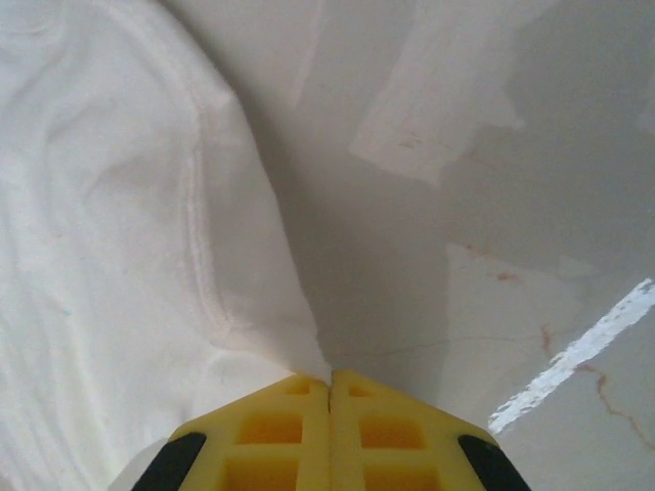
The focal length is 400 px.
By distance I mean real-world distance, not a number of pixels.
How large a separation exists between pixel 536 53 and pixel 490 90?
1.2 cm

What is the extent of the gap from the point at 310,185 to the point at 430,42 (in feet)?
0.188

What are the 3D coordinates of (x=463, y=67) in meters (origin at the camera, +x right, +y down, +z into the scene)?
(0.036, -0.046, 0.103)

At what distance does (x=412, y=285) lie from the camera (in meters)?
0.135

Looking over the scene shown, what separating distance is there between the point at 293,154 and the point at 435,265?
0.060m

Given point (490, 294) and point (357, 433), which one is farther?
point (490, 294)

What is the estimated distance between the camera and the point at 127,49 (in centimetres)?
14.9

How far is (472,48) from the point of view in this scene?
0.101 m

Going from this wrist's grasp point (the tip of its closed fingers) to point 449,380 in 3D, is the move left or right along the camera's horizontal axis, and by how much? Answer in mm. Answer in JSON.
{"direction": "right", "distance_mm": 43}

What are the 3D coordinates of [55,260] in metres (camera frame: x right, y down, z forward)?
(-0.152, 0.008, 0.225)

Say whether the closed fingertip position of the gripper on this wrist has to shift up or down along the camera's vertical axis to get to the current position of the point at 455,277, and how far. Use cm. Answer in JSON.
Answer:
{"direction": "up", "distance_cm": 2.3}

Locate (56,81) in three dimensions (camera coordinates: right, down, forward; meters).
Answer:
(-0.118, -0.072, 0.174)

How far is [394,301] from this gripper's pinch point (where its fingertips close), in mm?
54

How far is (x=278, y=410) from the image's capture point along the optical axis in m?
0.072

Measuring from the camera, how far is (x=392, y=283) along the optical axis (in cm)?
13.8

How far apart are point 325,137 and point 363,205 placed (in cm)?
2.5

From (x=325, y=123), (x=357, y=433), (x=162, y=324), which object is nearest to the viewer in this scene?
(x=357, y=433)

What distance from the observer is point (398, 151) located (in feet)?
0.394

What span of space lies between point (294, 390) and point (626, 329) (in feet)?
0.306

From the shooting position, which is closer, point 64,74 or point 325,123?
point 325,123

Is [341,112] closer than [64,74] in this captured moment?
Yes

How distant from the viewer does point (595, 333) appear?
0.372 feet

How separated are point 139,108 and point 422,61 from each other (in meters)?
0.110

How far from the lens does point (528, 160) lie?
104 millimetres

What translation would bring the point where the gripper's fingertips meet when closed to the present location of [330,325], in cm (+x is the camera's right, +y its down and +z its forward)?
(0.0, -0.2, 6.5)

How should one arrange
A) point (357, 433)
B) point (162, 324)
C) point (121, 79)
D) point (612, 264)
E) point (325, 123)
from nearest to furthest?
1. point (357, 433)
2. point (612, 264)
3. point (325, 123)
4. point (121, 79)
5. point (162, 324)

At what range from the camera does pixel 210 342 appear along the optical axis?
0.184 meters
